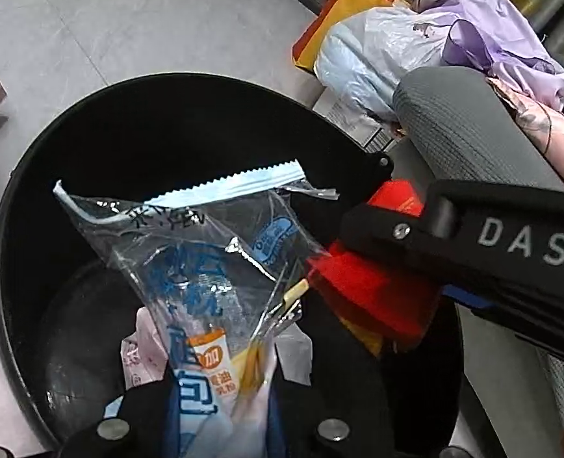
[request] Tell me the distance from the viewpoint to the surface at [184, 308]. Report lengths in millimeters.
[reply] 110 millimetres.
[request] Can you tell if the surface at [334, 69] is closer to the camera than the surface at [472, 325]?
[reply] No.
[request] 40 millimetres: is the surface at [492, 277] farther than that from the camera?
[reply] Yes.
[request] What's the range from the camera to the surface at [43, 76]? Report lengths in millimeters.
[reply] 688 millimetres.
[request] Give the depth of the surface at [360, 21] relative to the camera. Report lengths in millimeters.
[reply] 798 millimetres.
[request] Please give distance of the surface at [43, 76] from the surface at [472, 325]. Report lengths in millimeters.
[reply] 960 millimetres.
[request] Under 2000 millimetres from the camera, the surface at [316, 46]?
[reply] Yes.
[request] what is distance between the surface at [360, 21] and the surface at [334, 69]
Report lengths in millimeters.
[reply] 130 millimetres.
